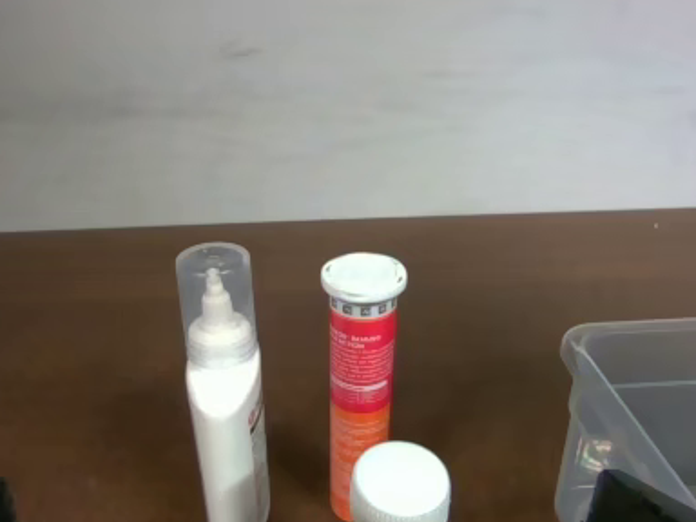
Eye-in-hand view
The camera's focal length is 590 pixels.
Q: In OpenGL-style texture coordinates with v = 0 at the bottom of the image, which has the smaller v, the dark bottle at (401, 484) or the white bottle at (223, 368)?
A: The dark bottle
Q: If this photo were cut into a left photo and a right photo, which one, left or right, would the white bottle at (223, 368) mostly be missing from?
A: Right
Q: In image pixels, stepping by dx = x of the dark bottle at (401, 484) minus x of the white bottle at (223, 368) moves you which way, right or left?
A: Right
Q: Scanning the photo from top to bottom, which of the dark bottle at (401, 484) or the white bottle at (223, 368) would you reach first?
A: The white bottle
